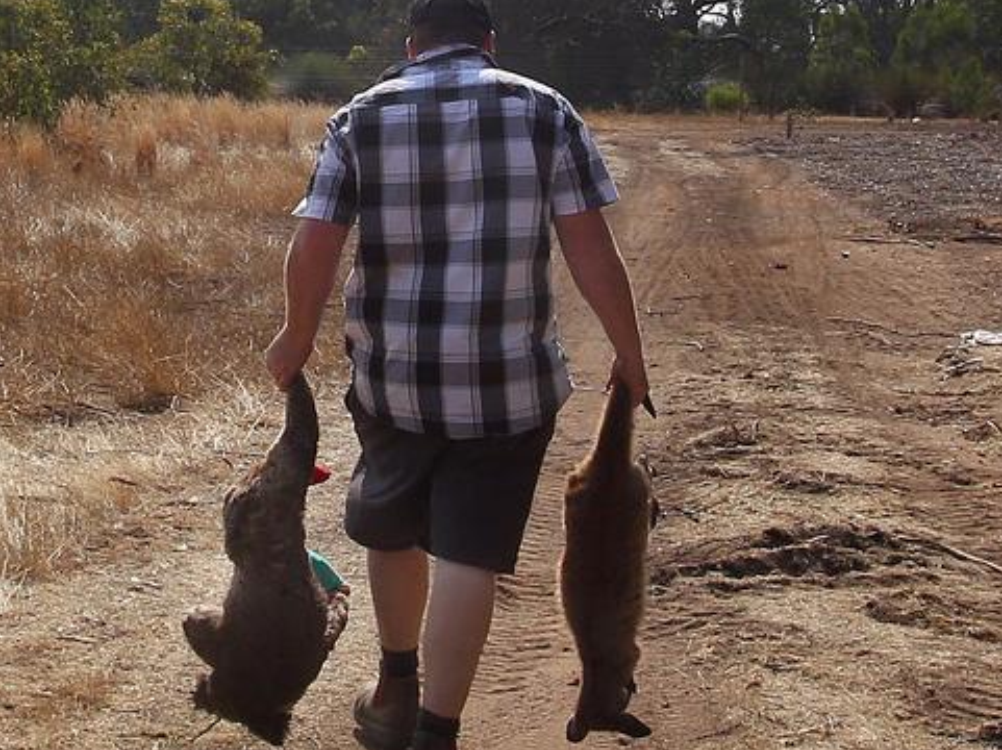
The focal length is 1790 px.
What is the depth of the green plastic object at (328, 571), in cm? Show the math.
Edge pixels: (308, 550), (340, 592)
Real span ≈ 15.0 cm
Span in pixels = √((340 − 308)² + (592 − 550)²) = 53 px
Depth = focal length × real span ÷ span in pixels = 1790 × 15.0 ÷ 53 = 506.6 cm
